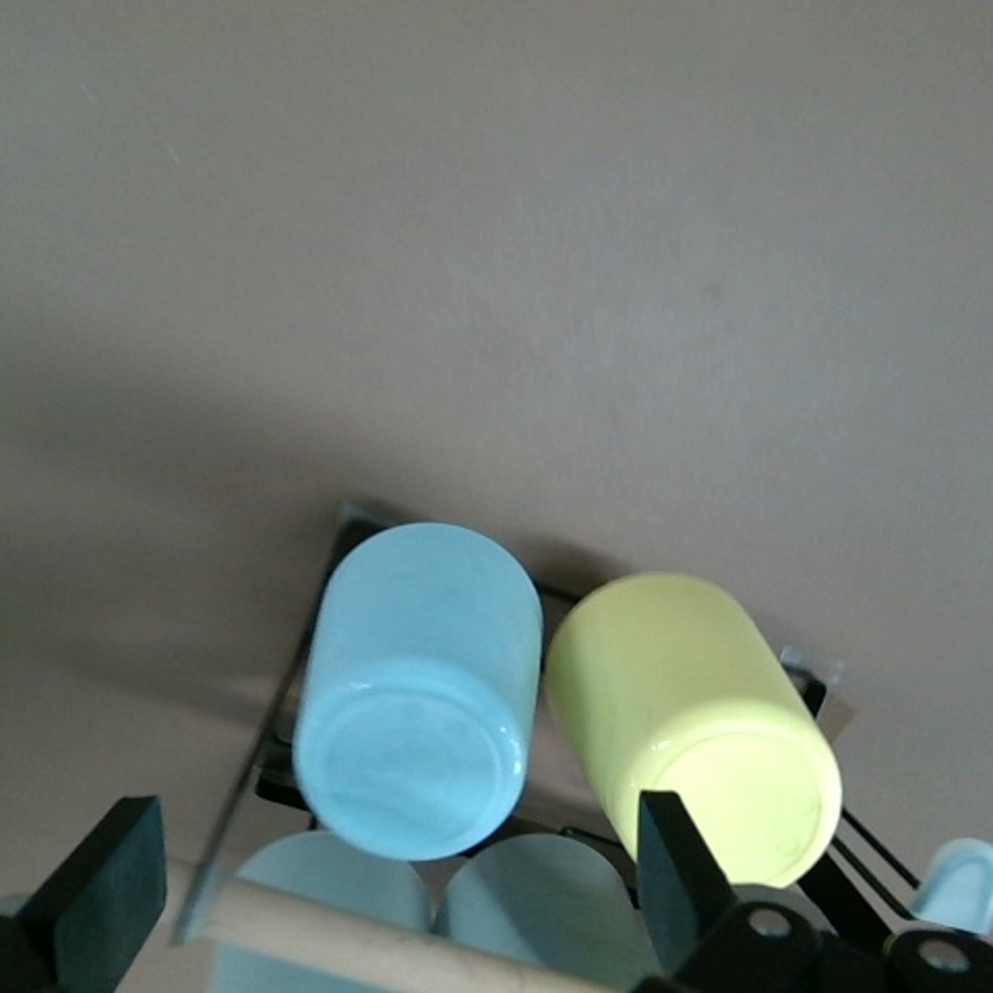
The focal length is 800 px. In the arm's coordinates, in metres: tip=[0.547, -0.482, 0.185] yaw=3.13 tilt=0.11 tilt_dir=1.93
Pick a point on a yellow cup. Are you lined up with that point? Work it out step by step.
Yellow cup: pixel (700, 712)
Where the gripper would land: (407, 736)
Gap right in the image ≈ 0.073 m
Gap up in the image ≈ 0.003 m
Image right, in the arm's axes = (cos(yaw), sin(yaw)) = (cos(3.13), sin(3.13)) = (-1.000, 0.012)
Image up, in the arm's axes = (-sin(yaw), cos(yaw)) = (-0.012, -1.000)
Move = gap right × image right + gap up × image up = 0.073 × (-1.000, 0.012) + 0.003 × (-0.012, -1.000) = (-0.073, -0.002) m
Target = tip + move = (0.547, -0.482) + (-0.073, -0.002) = (0.474, -0.484) m
Length of the move = √((-0.073)² + (-0.002)²) = 0.073 m
Lined up (within 0.02 m)? 0.073 ≥ 0.02, so no
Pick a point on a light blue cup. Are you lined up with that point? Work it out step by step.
Light blue cup: pixel (416, 712)
Where the gripper would land: (407, 736)
Gap right in the image ≈ 0.003 m
Gap up in the image ≈ 0.006 m
Image right, in the arm's axes = (cos(yaw), sin(yaw)) = (cos(3.13), sin(3.13)) = (-1.000, 0.012)
Image up, in the arm's axes = (-sin(yaw), cos(yaw)) = (-0.012, -1.000)
Move = gap right × image right + gap up × image up = 0.003 × (-1.000, 0.012) + 0.006 × (-0.012, -1.000) = (-0.003, -0.006) m
Target = tip + move = (0.547, -0.482) + (-0.003, -0.006) = (0.544, -0.488) m
Length of the move = √((-0.003)² + (-0.006)²) = 0.007 m
Lined up (within 0.02 m)? 0.007 < 0.02, so yes
